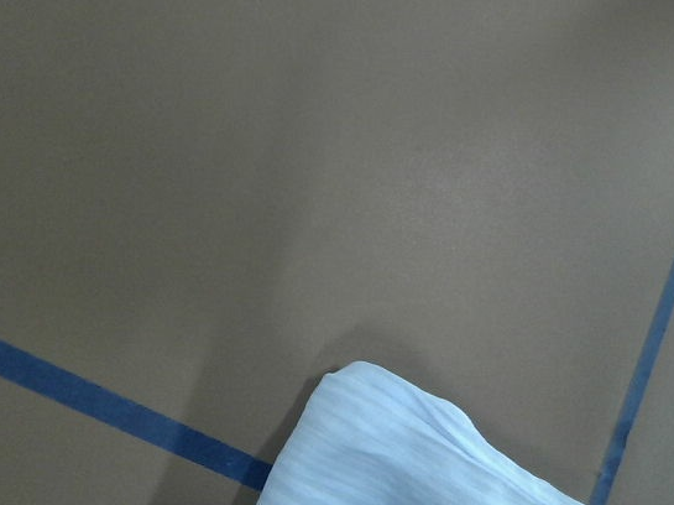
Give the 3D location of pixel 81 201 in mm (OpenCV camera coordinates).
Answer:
(-85, -17, 191)

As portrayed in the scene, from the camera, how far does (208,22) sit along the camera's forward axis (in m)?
0.210

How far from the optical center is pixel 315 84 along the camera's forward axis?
0.224m

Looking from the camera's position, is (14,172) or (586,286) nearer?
(14,172)

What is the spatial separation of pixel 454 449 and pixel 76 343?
0.454 feet

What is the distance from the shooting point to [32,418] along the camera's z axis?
7.12 inches

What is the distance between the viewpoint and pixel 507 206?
0.828ft

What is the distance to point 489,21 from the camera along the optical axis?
0.836 feet

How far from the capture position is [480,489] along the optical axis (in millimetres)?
219

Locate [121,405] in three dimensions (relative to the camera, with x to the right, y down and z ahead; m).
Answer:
(-0.071, 0.051, 0.190)

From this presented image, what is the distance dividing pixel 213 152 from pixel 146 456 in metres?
0.107

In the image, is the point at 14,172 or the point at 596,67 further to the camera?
the point at 596,67

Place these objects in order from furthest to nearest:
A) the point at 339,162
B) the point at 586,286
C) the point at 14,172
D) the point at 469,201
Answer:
the point at 586,286
the point at 469,201
the point at 339,162
the point at 14,172

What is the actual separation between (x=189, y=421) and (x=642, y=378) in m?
0.211

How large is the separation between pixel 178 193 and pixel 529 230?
15.2cm

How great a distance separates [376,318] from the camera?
0.227m

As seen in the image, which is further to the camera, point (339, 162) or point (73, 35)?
point (339, 162)

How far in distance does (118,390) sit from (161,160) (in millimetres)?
80

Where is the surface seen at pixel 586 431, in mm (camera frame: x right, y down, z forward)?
(113, 81, 261)

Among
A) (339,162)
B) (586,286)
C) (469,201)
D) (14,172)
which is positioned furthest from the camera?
(586,286)

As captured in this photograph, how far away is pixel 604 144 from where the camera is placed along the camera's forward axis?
27.5 centimetres

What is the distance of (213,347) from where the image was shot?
203 millimetres

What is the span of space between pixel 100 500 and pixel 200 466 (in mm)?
33
